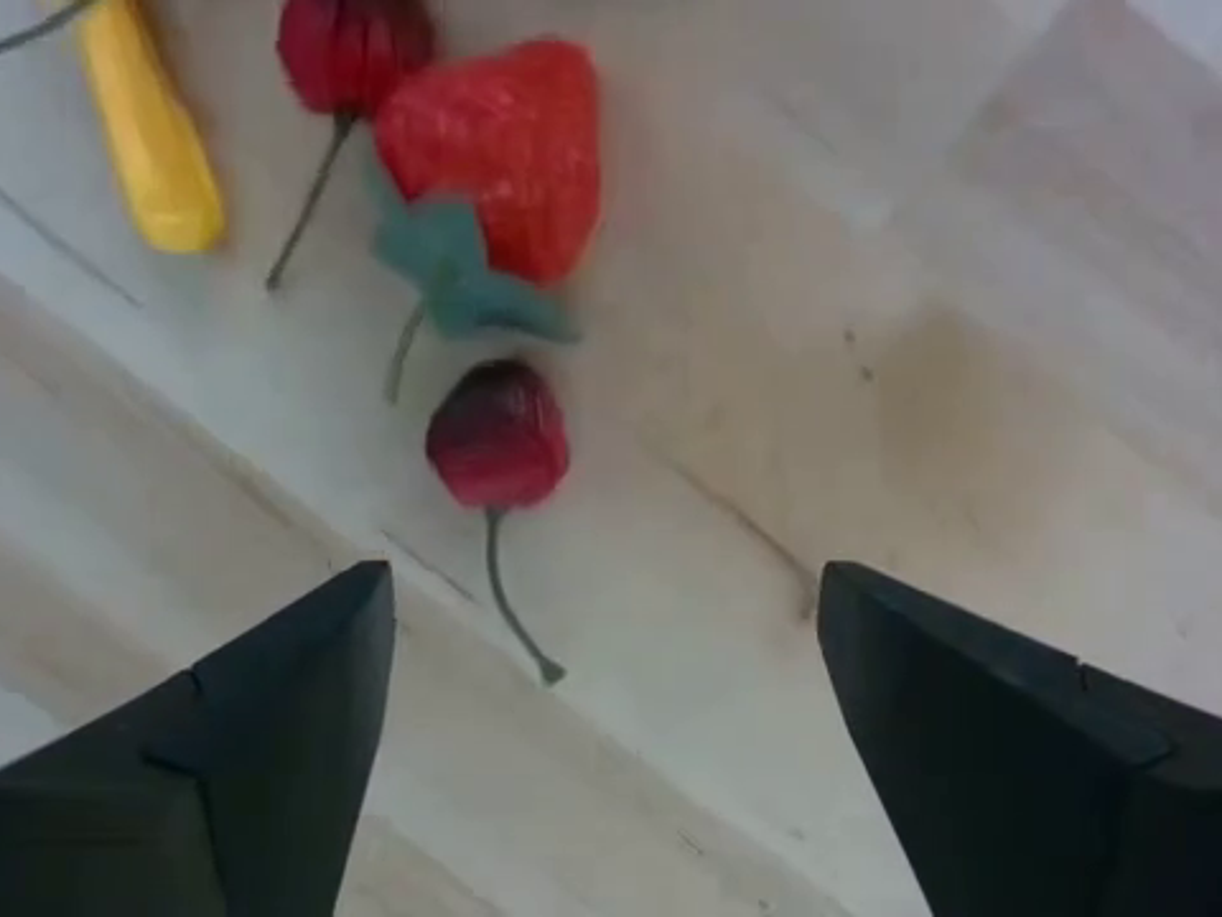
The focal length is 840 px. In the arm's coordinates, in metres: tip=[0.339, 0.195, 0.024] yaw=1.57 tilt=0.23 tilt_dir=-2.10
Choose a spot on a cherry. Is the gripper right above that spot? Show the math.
Cherry: pixel (497, 436)
Where the gripper would land: (650, 524)
Gap right in the image ~ -0.021 m
Gap up in the image ~ 0.017 m
Image right, in the arm's axes = (cos(yaw), sin(yaw)) = (cos(1.57), sin(1.57)) = (0.001, 1.000)
Image up, in the arm's axes = (-sin(yaw), cos(yaw)) = (-1.000, 0.001)
Move = gap right * image right + gap up * image up = -0.021 * (0.001, 1.000) + 0.017 * (-1.000, 0.001) = (-0.017, -0.021) m
Target = tip + move = (0.339, 0.195) + (-0.017, -0.021) = (0.322, 0.174) m
Length of the move = sqrt((-0.017)**2 + (-0.021)**2) = 0.027 m
Lined up (within 0.02 m)? 0.027 >= 0.02, so no
